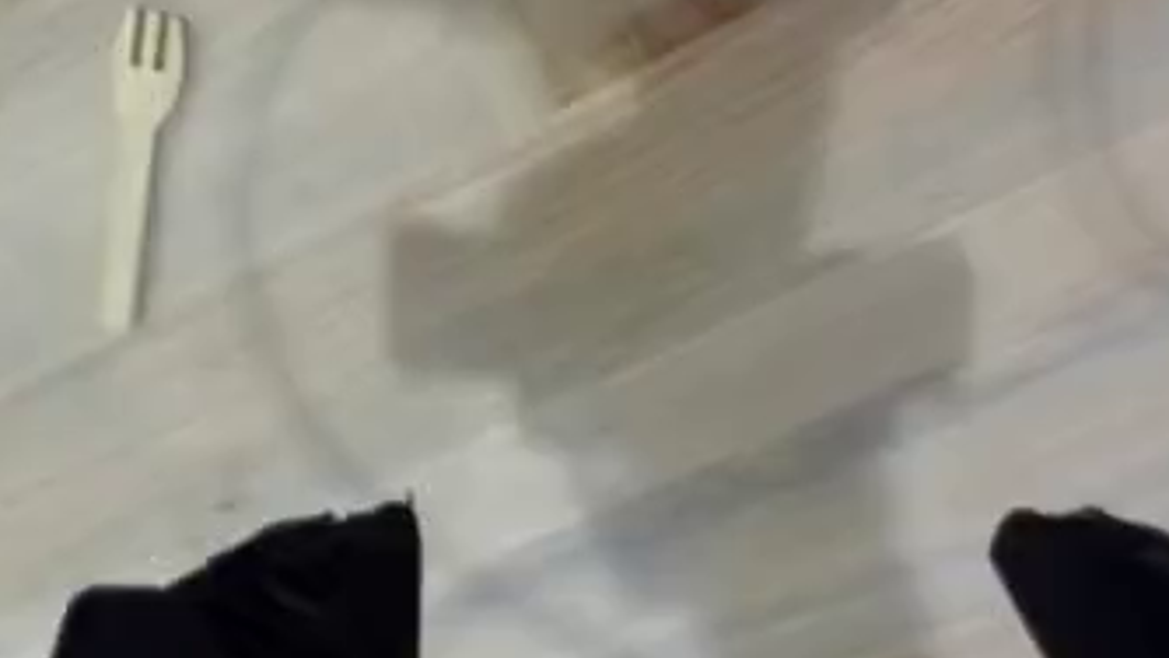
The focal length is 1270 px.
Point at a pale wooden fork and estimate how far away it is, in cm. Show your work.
Location: (155, 33)
Edges: (129, 328), (154, 10)
Size in pixels = √((154 − 129)² + (328 − 10)²) = 319 px
Actual size ≈ 11.3 cm
Depth = focal length × actual size ÷ size in pixels = 1270 × 11.3 ÷ 319 = 45.0 cm
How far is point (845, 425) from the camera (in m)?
0.45
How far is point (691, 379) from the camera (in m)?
0.46
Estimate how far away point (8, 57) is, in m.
0.46
